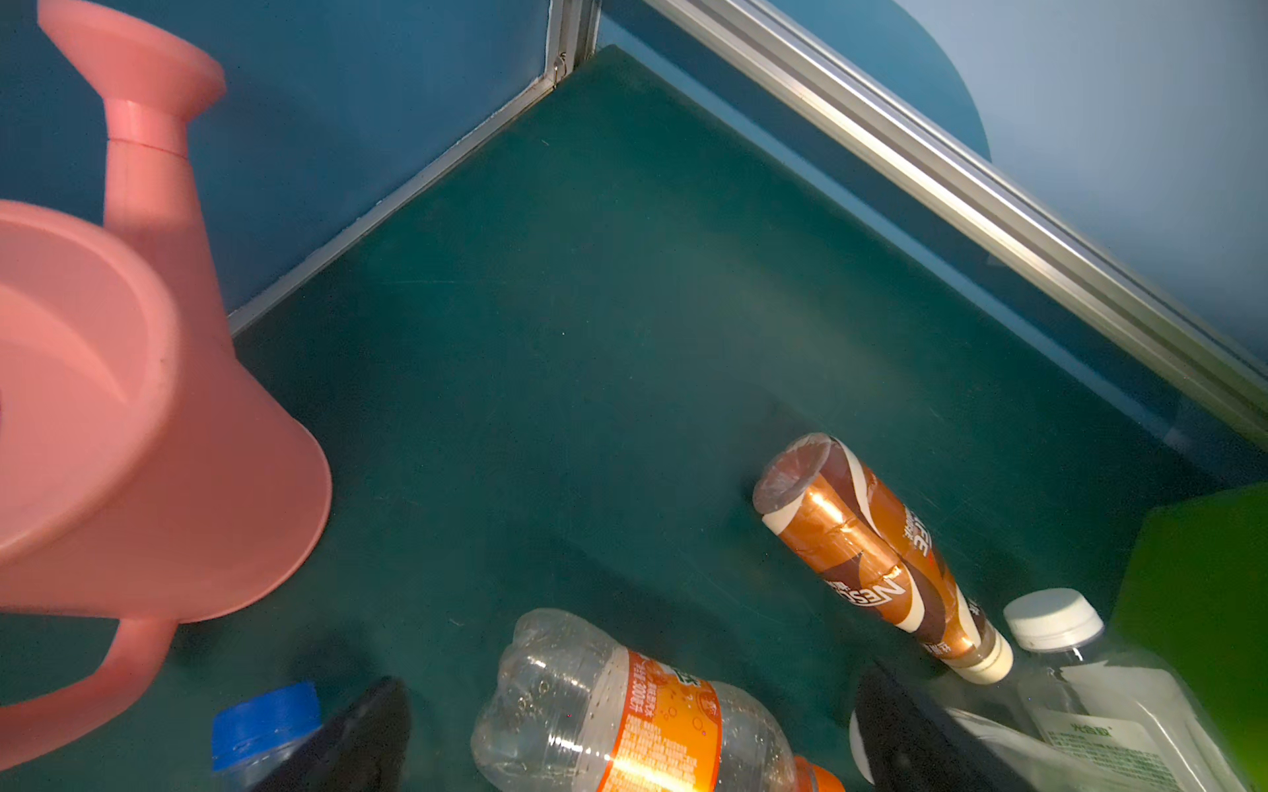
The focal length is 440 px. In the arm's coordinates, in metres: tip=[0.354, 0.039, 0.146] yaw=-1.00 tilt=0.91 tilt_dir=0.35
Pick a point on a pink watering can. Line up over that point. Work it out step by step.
Pink watering can: pixel (165, 480)
Where the gripper would land: (557, 668)
Error right in the picture ≈ -0.112 m
Error up in the picture ≈ 0.046 m
Picture right, in the arm's axes = (cos(yaw), sin(yaw)) = (cos(-1.00), sin(-1.00)) = (0.540, -0.841)
Picture up, in the arm's axes = (-sin(yaw), cos(yaw)) = (0.841, 0.540)
Move = error right * picture right + error up * picture up = -0.112 * (0.540, -0.841) + 0.046 * (0.841, 0.540) = (-0.022, 0.119) m
Goal = tip + move = (0.354, 0.039) + (-0.022, 0.119) = (0.332, 0.158) m
Distance to move = sqrt((-0.022)^2 + 0.119^2) = 0.121 m
Lined up to begin with (within 0.02 m)? 0.121 >= 0.02, so no
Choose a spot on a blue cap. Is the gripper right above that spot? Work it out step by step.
Blue cap: pixel (279, 716)
Where the gripper would land: (557, 668)
Error right in the picture ≈ -0.095 m
Error up in the picture ≈ -0.013 m
Picture right, in the arm's axes = (cos(yaw), sin(yaw)) = (cos(-1.00), sin(-1.00)) = (0.540, -0.841)
Picture up, in the arm's axes = (-sin(yaw), cos(yaw)) = (0.841, 0.540)
Move = error right * picture right + error up * picture up = -0.095 * (0.540, -0.841) + (-0.013) * (0.841, 0.540) = (-0.062, 0.073) m
Goal = tip + move = (0.354, 0.039) + (-0.062, 0.073) = (0.292, 0.112) m
Distance to move = sqrt((-0.062)^2 + 0.073^2) = 0.096 m
Lined up (within 0.02 m)? 0.096 >= 0.02, so no
